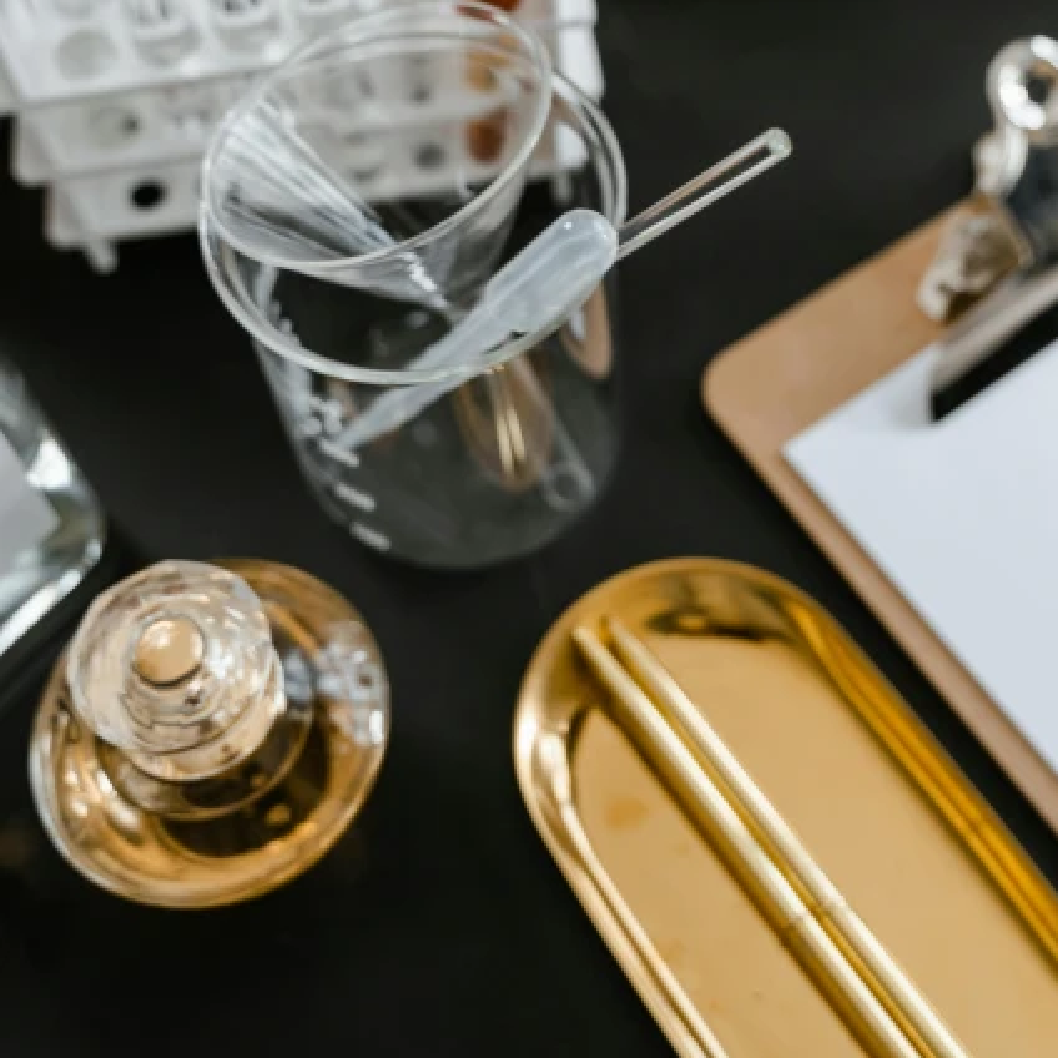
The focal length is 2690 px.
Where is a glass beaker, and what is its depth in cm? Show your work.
Position in the image: (475, 422)
Endpoints: (375, 547), (550, 73)
Size in pixels = √((550 - 375)² + (547 - 73)²) = 505 px
Physical size ≈ 12.3 cm
Depth = focal length × physical size / size in pixels = 2690 × 12.3 / 505 = 65.5 cm
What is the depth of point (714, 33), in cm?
76.0
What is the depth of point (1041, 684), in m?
0.632
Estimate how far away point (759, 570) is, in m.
0.651
